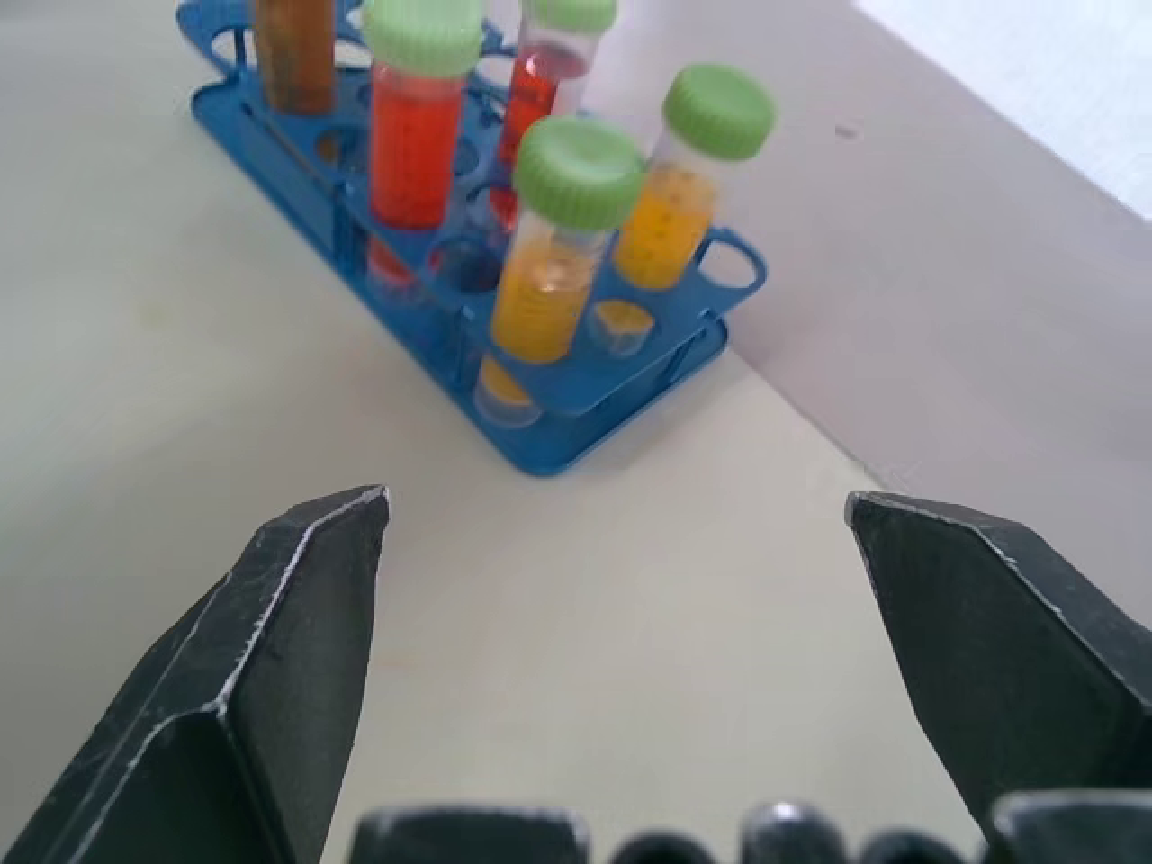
- Would the green cap at [717, 108] go between two walls 20 millimeters apart? Return a boolean.
- False
- From the camera, how far is the green cap at [717, 108]?
- Roughly 219 millimeters.
